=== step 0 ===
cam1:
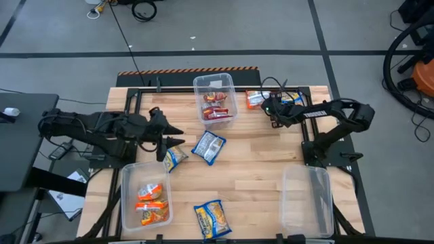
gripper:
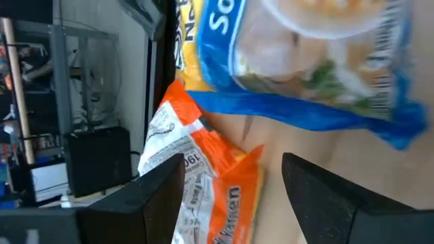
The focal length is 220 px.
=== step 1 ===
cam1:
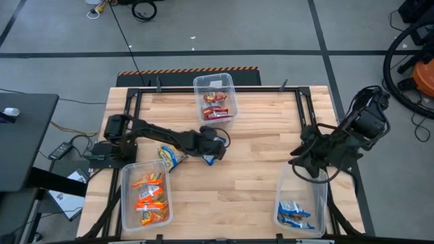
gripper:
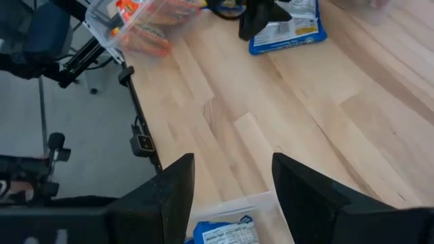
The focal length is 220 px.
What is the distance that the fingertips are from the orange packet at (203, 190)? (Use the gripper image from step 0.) Roughly 4.4 cm.
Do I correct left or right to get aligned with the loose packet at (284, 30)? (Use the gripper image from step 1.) Right, as far as I can tell.
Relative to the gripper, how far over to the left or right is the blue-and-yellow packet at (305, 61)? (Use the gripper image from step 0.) Looks like 2.1 cm right.
